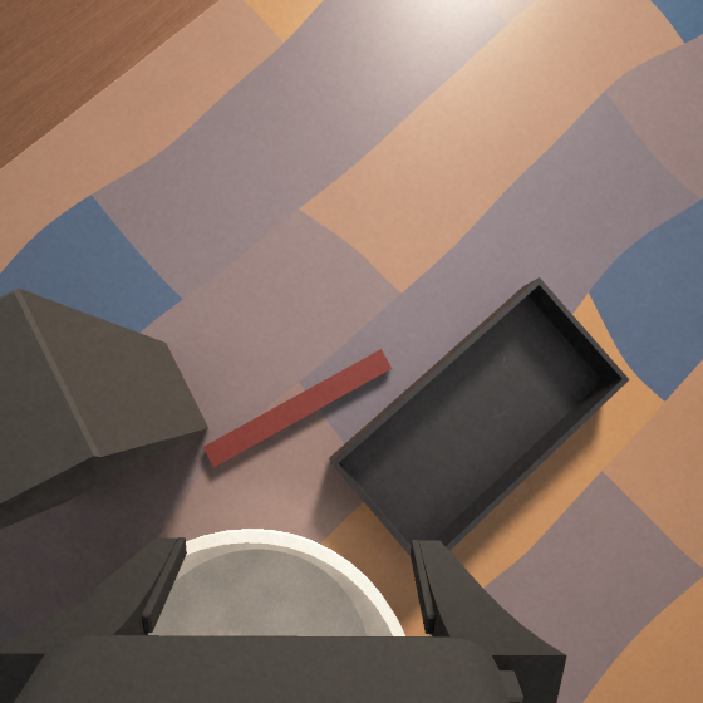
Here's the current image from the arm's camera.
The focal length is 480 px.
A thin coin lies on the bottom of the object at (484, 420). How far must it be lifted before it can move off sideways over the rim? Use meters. 0.014
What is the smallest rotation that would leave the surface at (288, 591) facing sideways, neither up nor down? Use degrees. 90
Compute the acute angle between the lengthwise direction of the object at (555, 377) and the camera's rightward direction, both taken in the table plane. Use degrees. 41
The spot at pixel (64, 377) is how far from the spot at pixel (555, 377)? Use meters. 0.181
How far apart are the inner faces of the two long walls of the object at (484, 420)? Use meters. 0.050
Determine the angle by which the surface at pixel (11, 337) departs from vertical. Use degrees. 90
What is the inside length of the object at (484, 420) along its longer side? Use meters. 0.107
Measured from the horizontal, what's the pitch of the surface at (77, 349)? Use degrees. 90
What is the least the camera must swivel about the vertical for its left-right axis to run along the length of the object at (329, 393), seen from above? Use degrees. 29
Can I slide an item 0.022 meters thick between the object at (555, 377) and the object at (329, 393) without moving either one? no
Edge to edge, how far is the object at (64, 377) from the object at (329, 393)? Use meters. 0.006
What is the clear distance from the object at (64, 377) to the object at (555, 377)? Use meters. 0.050
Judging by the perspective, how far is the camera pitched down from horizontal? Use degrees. 83
